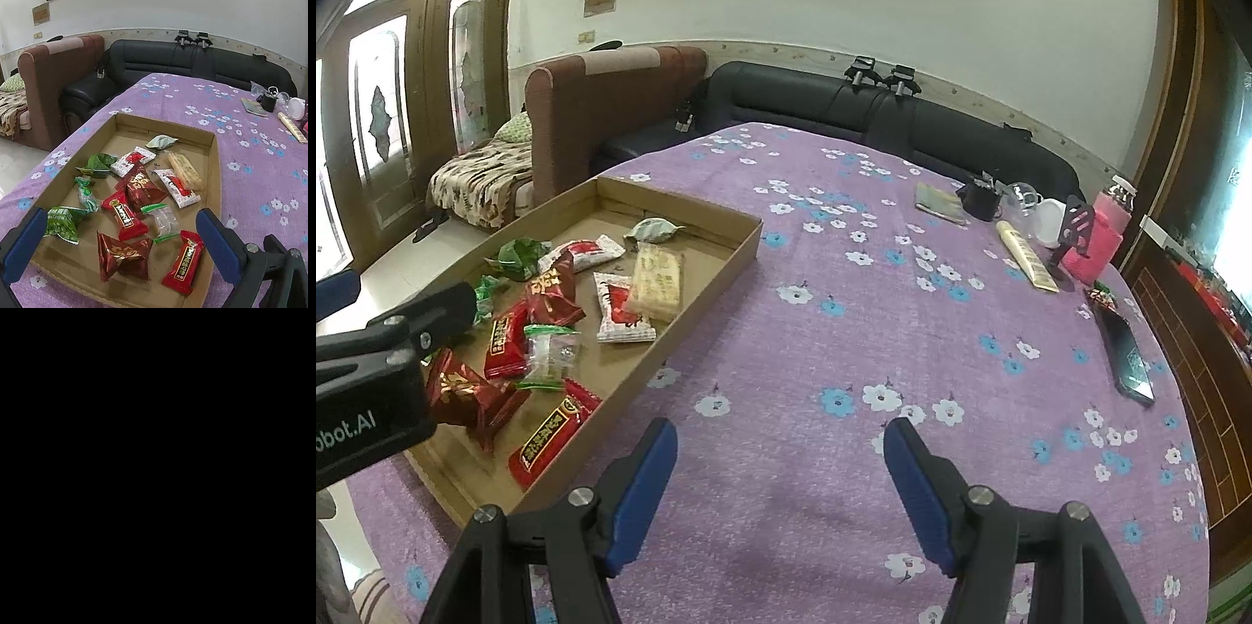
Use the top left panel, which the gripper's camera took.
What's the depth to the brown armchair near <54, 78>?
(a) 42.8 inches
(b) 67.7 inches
a
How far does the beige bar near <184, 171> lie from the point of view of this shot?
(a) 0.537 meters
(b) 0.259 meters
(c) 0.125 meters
b
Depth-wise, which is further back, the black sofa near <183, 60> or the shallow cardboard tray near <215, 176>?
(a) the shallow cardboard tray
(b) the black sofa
b
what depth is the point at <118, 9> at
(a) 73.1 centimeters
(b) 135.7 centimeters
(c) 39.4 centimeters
b
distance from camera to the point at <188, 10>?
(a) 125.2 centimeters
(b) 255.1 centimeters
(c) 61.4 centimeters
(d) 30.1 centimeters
a
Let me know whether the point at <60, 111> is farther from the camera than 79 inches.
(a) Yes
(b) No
b
